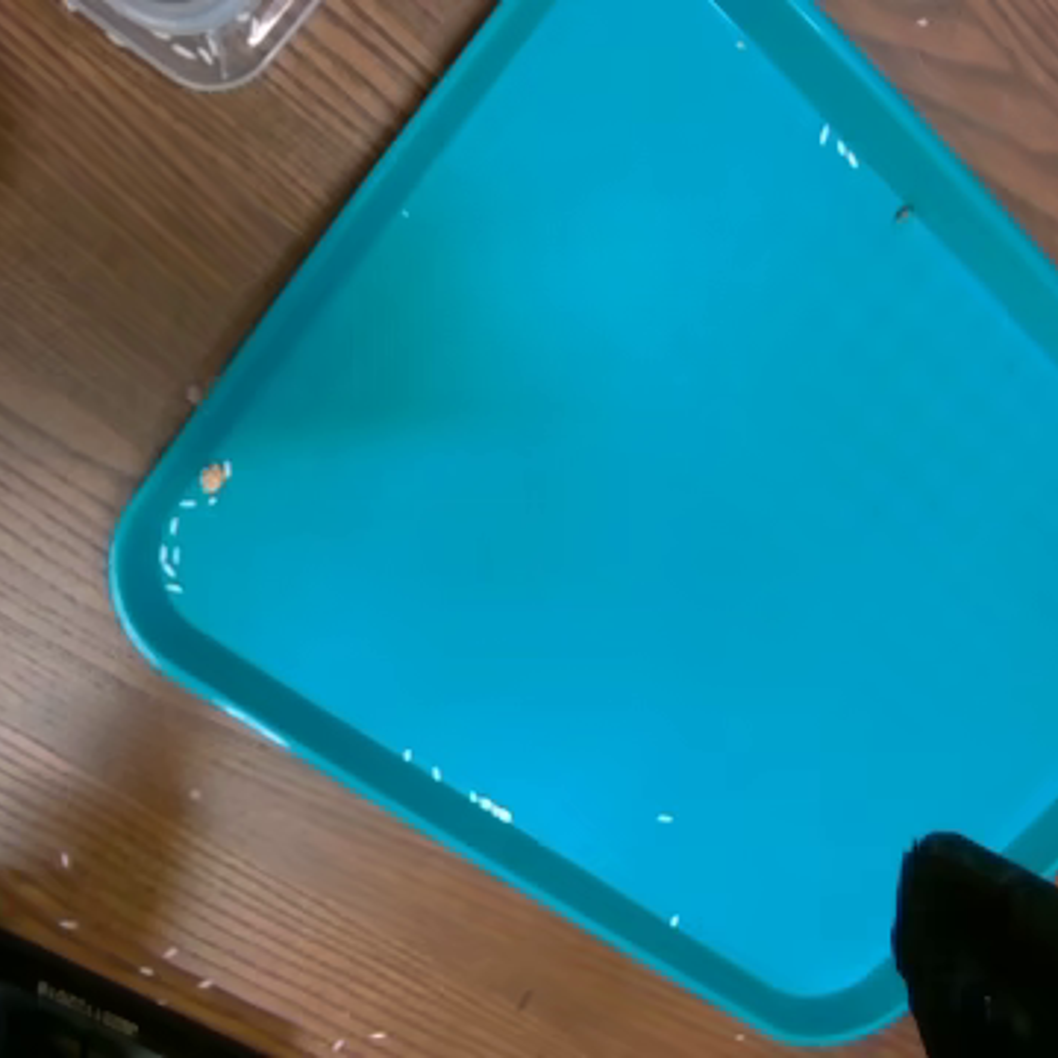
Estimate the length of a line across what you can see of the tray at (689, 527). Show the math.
Real span: about 30.5 cm
Edge pixels: (482, 866), (991, 201)
Apparent span = sqrt((991 - 482)^2 + (866 - 201)^2) = 837 px
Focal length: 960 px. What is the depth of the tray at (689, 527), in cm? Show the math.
Depth = focal length * real span / apparent span = 960 * 30.5 / 837 = 35.0 cm
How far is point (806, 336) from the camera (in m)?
0.338
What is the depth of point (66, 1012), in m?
0.374
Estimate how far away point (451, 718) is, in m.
0.373
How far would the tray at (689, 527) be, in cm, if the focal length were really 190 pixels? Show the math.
Depth = focal length * real span / apparent span = 190 * 30.5 / 837 = 6.9 cm
